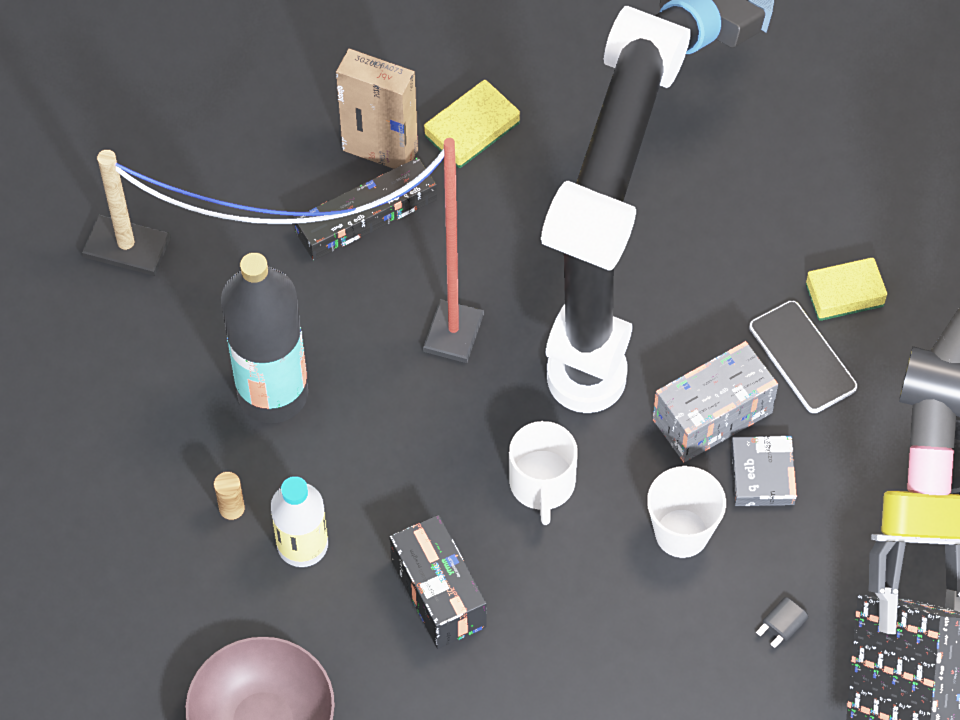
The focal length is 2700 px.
Operator: For this image, determine the depth of the cup at (685, 509). Give it in m.
Robot: 3.25 m.
Operator: How far away does the box at (763, 471) sit from the point where this was shot? Give it in m.
Robot: 3.25 m.
Operator: If you measured straight from the cup at (685, 509) to the box at (763, 471) with a ruler, what would you get? Give it in m.
Robot: 0.10 m.
Operator: At what distance from the camera does point (784, 607) appear? Give it in m.
Robot: 3.18 m.
Operator: Measure point (784, 607) to the sponge at (473, 122), straight line. Give it in m.
Robot: 0.77 m.
Operator: What's the distance to the sponge at (473, 122) from the camera position? Give it in m.
Robot: 3.49 m.
Operator: how far is point (17, 123) from point (854, 353) in real life
Give it in m.
Robot: 1.12 m.
